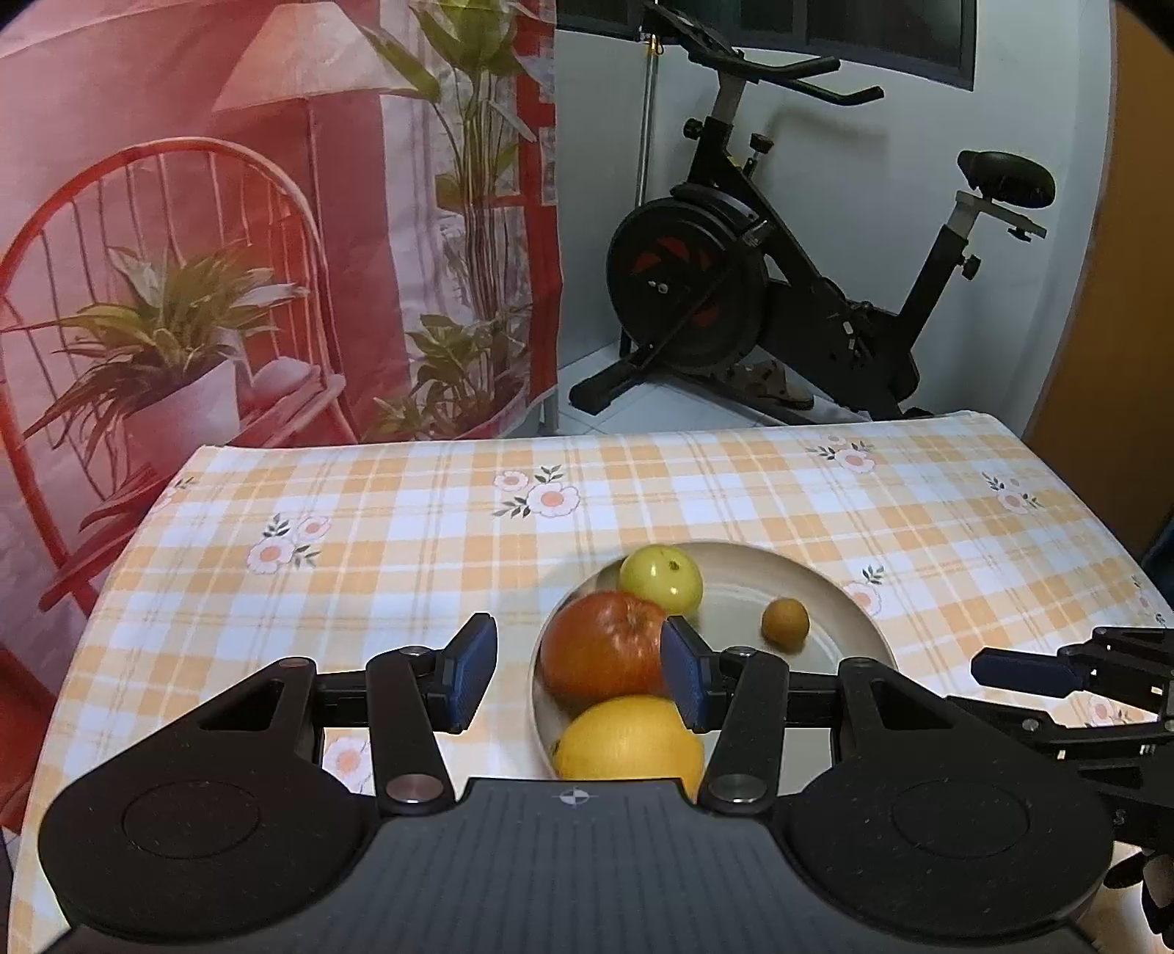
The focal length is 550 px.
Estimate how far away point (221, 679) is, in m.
0.27
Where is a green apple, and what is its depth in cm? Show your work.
Position in the image: (658, 574)
Edges: (627, 557), (701, 595)
Size in pixels = sqrt((701 - 627)^2 + (595 - 557)^2) = 83 px
True size: about 4.6 cm
Distance from the camera = focal length * true size / size in pixels = 550 * 4.6 / 83 = 30.5 cm
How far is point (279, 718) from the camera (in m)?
0.07
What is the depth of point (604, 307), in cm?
158.4
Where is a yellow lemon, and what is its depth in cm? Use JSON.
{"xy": [629, 737], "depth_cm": 20.4}
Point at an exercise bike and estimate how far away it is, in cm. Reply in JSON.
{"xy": [695, 296], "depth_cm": 127.2}
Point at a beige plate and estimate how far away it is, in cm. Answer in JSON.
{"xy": [743, 577], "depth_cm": 32.2}
